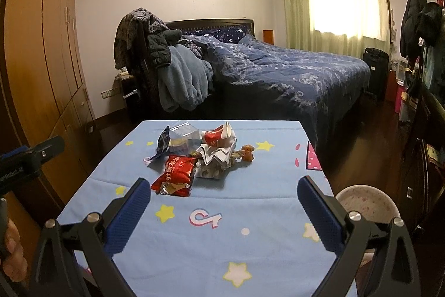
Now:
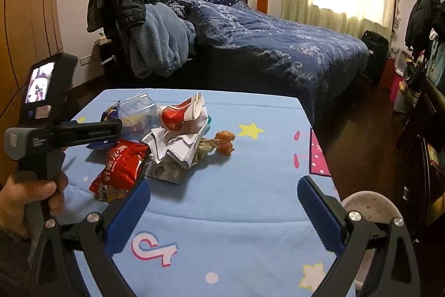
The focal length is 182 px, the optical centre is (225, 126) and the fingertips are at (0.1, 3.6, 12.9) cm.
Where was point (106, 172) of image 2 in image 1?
[167, 173]
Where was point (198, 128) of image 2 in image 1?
[230, 144]
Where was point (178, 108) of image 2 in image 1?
[214, 132]
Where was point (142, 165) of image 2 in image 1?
[192, 169]
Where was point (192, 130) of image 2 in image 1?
[225, 145]
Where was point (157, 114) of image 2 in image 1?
[200, 137]
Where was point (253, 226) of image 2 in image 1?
[270, 200]
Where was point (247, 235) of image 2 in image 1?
[267, 205]
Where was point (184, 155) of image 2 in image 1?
[224, 159]
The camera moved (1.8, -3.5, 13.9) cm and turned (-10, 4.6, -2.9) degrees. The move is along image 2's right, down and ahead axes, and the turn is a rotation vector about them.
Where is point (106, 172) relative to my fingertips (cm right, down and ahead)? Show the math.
Match in image 1: (167, 173)
Lens distortion: too large to triangulate
Depth ≈ 20.8 cm
Right of the camera ≈ -16.5 cm
Down from the camera ≈ 6.3 cm
From the fingertips = (right, down, depth) − fingertips = (-16.5, 6.3, 20.8) − (0.1, 3.6, 12.9) = (-16.6, 2.7, 7.9) cm
Would closing now pinch that exact spot? no
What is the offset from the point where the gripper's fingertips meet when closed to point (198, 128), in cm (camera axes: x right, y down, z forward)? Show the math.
Match in image 1: (230, 144)
Lens distortion: too large to triangulate
Depth ≈ 25.4 cm
Right of the camera = (x − centre x) × depth ÷ focal length = (198 − 225) × 25.4 ÷ 182 = -3.8 cm
Down from the camera = (y − centre y) × depth ÷ focal length = (128 − 126) × 25.4 ÷ 182 = 0.3 cm
From the fingertips = (right, down, depth) − fingertips = (-3.8, 0.3, 25.4) − (0.1, 3.6, 12.9) = (-3.9, -3.3, 12.5) cm
Would closing now pinch that exact spot? no
